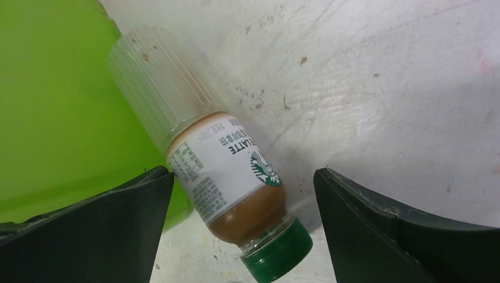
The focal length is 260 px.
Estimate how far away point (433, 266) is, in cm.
5.7
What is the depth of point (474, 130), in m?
0.123
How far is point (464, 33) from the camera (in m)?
0.121
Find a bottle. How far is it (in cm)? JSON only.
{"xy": [228, 177], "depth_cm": 12.8}
